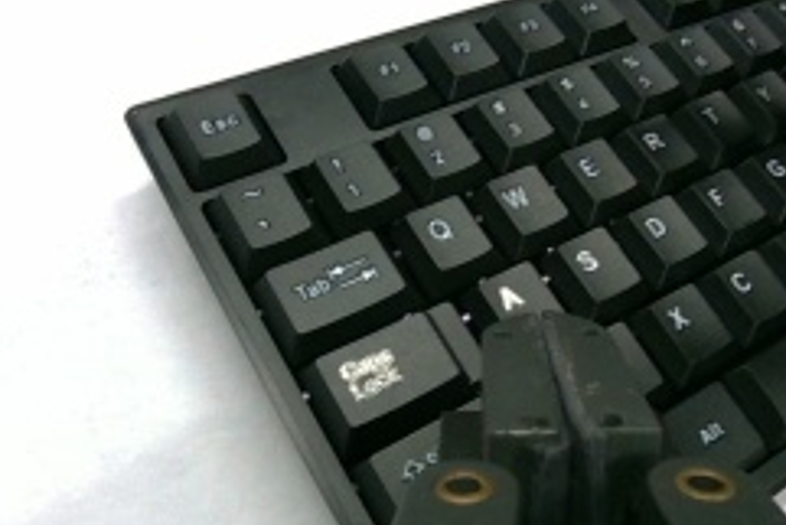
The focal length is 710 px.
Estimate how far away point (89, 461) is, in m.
0.125
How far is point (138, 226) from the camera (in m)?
0.148
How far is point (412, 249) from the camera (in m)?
0.136
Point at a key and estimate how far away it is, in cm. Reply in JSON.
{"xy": [337, 295], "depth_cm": 12.7}
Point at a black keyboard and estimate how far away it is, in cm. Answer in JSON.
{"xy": [614, 151], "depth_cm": 16.1}
